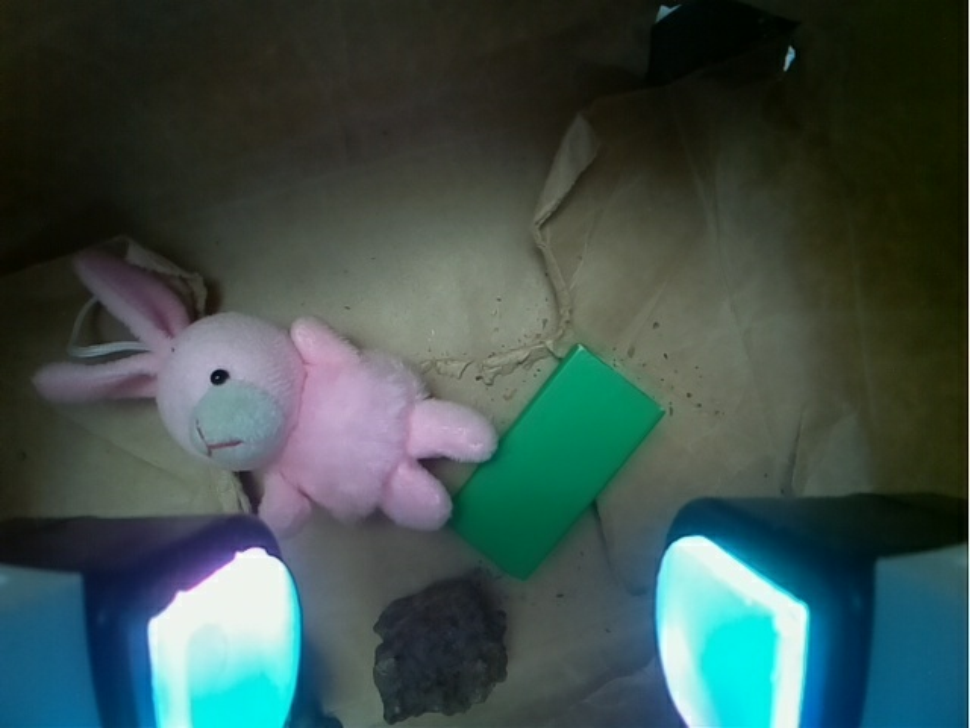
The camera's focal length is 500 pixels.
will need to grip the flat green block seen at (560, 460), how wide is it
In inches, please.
1.2 in, roughly.
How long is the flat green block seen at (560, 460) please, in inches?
2.4 in or so.
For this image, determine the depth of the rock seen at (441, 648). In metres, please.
Somewhere near 0.130 m.
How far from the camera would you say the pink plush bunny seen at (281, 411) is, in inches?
4.4 in.
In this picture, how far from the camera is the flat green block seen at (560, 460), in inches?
Its depth is about 5.2 in.
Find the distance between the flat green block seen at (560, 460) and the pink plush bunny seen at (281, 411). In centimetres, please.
7.2 cm
